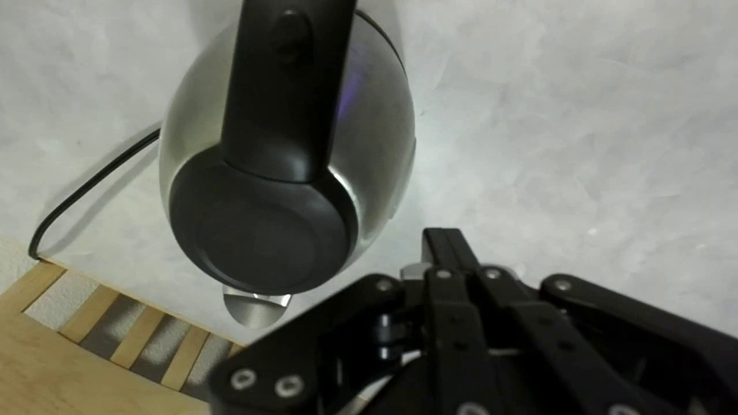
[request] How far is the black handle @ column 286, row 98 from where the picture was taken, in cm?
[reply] 13.4
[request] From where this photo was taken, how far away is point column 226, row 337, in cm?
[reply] 55.5
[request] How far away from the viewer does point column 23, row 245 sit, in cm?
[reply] 47.3
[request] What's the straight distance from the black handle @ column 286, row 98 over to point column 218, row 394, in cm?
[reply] 8.8
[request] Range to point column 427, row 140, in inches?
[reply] 15.8
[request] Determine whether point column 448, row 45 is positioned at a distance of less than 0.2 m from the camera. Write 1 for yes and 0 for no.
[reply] 0
